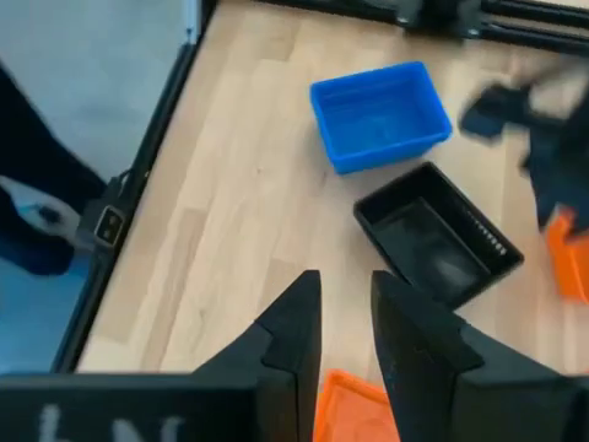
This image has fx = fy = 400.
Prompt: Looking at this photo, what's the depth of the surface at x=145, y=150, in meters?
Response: 0.555

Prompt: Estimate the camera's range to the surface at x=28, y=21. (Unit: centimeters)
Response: 158.9

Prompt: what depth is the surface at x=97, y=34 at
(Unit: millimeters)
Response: 1560

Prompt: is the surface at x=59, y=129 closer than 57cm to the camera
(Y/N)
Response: N.

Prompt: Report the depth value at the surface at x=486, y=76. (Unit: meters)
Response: 0.597

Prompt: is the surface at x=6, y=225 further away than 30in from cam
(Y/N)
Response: Y.

